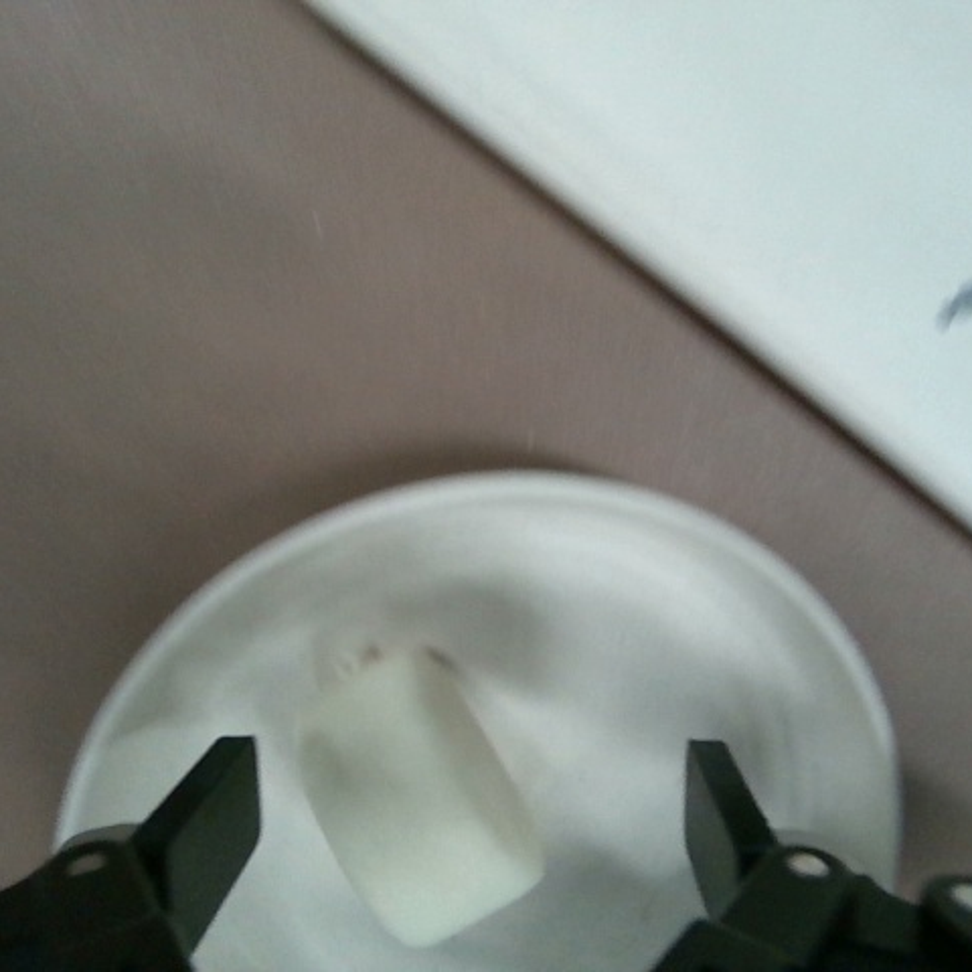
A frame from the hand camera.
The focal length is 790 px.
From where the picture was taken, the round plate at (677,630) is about 194 millimetres away.
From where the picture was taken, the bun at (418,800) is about 165 millimetres away.
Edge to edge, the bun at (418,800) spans 41 millimetres.
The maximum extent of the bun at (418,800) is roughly 63 millimetres.
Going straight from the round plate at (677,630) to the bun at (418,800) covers 74 millimetres.
